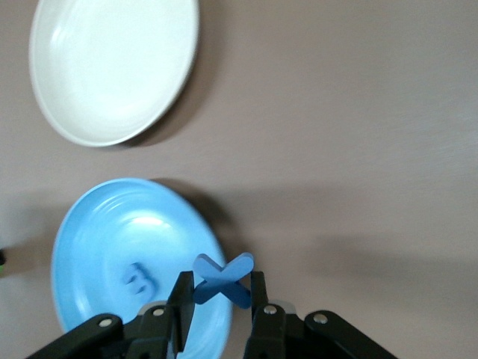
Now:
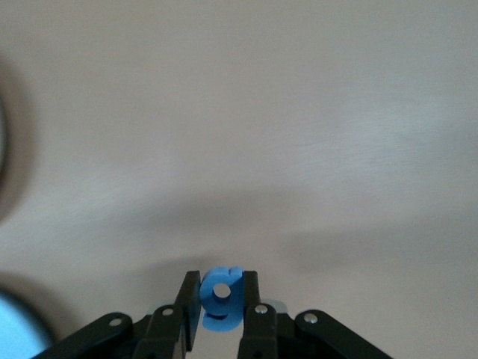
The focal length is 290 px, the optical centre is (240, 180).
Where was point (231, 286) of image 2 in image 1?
moved
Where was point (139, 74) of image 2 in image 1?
out of view
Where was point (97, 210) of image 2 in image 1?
[312, 116]
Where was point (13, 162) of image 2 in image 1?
[226, 61]
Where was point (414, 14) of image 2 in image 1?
out of view
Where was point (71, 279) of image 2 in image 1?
[270, 187]
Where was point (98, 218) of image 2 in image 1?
[312, 124]
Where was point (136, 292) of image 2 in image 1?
[344, 212]
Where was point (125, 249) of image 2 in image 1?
[338, 162]
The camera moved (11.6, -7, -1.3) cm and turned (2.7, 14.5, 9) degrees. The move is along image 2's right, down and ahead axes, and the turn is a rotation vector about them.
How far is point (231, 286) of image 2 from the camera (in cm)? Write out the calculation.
Same point in image 1: it moved, so can't triangulate
Depth ≈ 14.6 cm
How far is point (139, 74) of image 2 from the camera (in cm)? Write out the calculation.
Same point in image 1: out of view, so can't triangulate
Depth ≈ 24.9 cm
